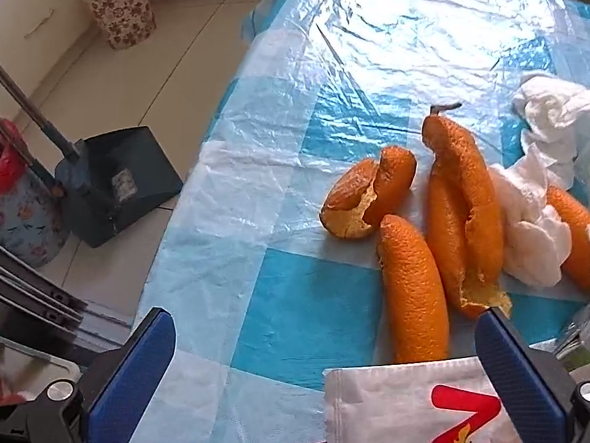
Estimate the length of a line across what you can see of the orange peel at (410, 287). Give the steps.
True size ≈ 2.3 cm
Edge pixels: (384, 292), (441, 283)
Apparent size = √((441 - 384)² + (292 - 283)²) = 58 px
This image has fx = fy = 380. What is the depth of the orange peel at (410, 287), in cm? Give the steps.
Depth = focal length · true size / apparent size = 380 · 2.3 / 58 = 15.1 cm
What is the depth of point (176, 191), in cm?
72.6
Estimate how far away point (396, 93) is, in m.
0.23
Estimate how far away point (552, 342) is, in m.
0.14
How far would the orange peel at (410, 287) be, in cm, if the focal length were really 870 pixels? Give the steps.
Depth = focal length · true size / apparent size = 870 · 2.3 / 58 = 34.5 cm
